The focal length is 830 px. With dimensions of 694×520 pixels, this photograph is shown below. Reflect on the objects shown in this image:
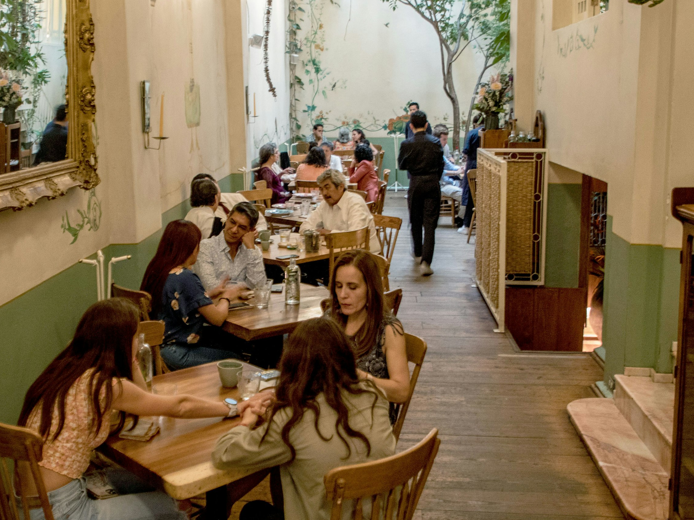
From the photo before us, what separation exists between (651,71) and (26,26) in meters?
3.37

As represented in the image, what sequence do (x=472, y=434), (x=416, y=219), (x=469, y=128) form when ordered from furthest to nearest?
(x=469, y=128), (x=416, y=219), (x=472, y=434)

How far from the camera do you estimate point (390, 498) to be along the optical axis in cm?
234

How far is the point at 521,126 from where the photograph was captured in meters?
8.44

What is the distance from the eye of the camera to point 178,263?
411cm

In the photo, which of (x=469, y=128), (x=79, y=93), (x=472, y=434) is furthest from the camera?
(x=469, y=128)

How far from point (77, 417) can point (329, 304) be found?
56.5 inches

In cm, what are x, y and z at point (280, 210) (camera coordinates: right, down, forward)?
(-66, -49, 808)

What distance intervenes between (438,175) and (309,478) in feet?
23.0

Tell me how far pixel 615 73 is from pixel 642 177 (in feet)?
2.82

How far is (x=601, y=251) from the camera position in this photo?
10.6 meters

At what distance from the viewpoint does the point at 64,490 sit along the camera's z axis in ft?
8.52

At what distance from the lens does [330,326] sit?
104 inches

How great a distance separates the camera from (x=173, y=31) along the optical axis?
6.08 meters

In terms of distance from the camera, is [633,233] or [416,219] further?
[416,219]

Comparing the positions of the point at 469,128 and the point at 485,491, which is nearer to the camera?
the point at 485,491

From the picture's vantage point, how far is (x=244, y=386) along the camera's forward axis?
10.6 ft

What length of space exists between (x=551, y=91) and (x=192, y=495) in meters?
5.91

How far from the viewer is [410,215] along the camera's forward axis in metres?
9.38

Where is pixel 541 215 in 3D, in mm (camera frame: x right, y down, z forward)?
(1756, -406, 7676)

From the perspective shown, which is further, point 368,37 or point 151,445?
point 368,37

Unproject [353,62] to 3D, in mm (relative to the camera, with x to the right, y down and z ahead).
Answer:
(118, -3773, 15758)

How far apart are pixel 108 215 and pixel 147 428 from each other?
2.25m
